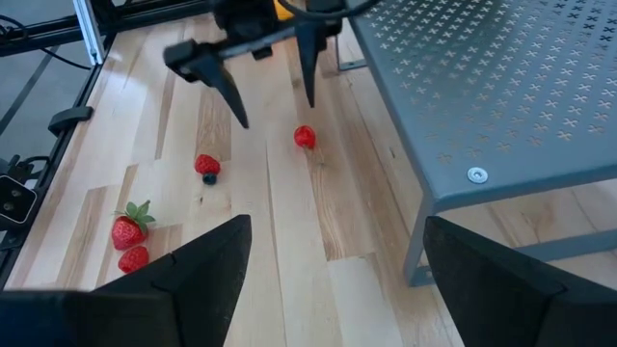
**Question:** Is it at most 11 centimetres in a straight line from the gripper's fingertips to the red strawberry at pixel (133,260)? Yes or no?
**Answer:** no

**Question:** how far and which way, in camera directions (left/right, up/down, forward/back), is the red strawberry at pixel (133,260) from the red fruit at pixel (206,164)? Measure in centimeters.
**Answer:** 4.7 centimetres to the left, 9.0 centimetres down, 6.2 centimetres back

